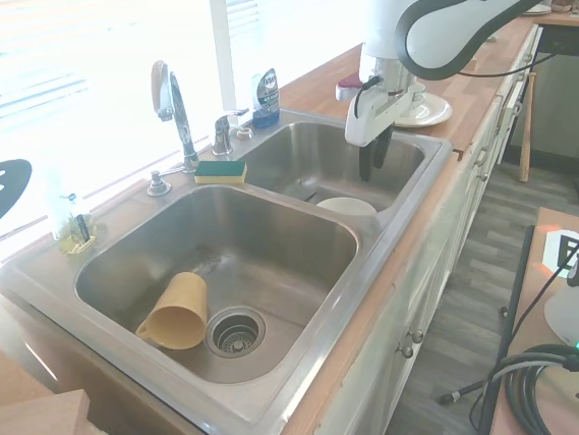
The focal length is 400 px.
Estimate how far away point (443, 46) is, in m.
0.469
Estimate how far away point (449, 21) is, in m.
0.457
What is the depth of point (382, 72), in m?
0.607
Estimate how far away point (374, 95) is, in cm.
60.4
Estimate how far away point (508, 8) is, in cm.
43.6
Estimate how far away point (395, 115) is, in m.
0.699
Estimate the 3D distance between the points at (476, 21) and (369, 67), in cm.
18.6
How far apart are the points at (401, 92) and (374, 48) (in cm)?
8.9
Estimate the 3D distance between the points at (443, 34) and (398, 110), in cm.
24.4
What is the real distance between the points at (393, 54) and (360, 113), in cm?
9.8
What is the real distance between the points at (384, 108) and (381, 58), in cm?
8.3
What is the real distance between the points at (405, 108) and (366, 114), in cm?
17.3
